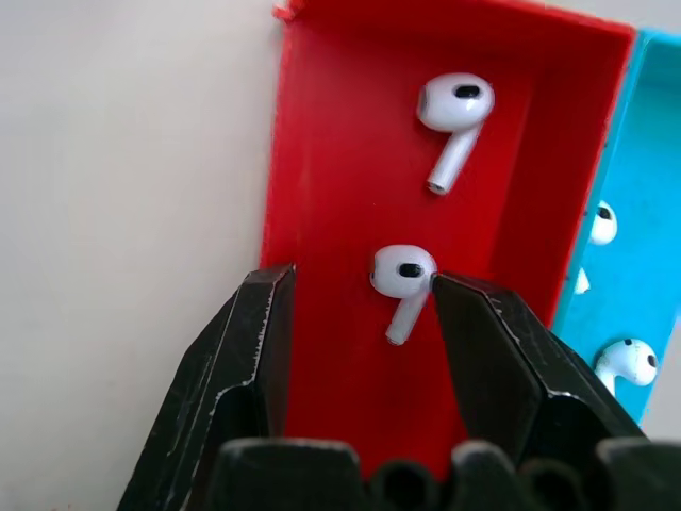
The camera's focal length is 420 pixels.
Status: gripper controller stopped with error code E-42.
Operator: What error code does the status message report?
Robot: E-42
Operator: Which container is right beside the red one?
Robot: A blue tray
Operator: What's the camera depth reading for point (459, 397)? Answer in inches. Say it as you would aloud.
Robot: Four inches
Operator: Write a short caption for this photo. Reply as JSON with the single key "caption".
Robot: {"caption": "A black gripper reaches over white earbuds in a red tray, with a blue tray alongside"}
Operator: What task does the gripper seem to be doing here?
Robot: Picking up or sorting small items
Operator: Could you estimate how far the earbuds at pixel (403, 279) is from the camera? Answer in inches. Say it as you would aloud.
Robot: Four inches
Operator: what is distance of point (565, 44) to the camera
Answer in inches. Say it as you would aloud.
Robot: Four inches
